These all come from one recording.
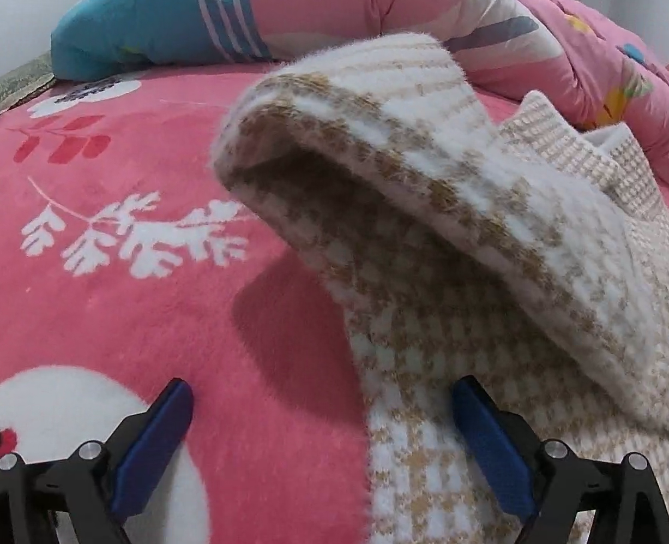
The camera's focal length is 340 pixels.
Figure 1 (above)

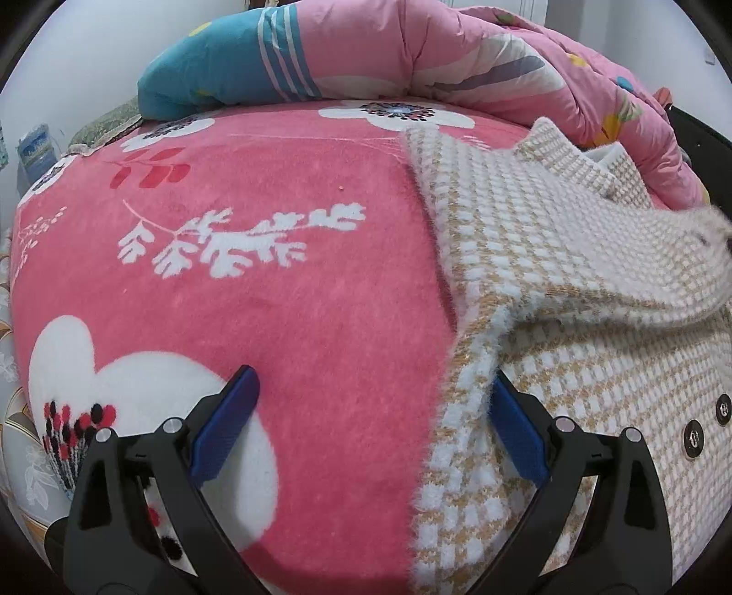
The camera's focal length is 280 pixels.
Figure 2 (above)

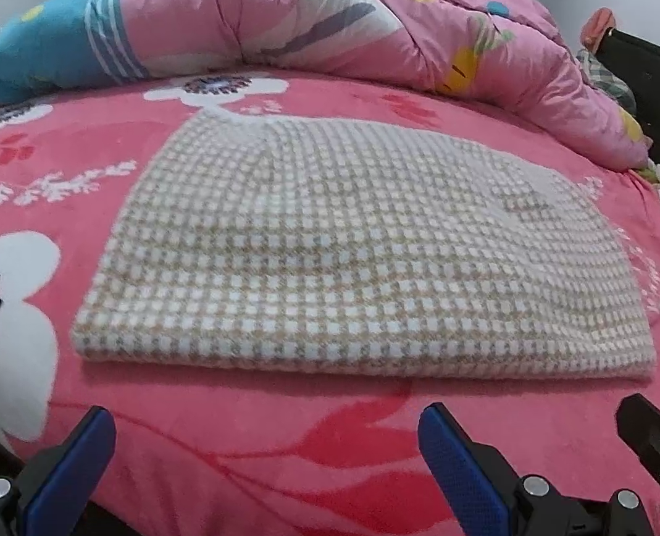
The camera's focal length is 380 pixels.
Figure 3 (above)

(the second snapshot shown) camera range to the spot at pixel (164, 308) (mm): 120
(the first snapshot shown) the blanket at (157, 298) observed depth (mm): 124
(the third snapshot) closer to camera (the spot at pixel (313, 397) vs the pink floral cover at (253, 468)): pink floral cover at (253, 468)
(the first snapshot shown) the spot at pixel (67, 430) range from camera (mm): 79
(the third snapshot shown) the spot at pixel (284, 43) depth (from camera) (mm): 659
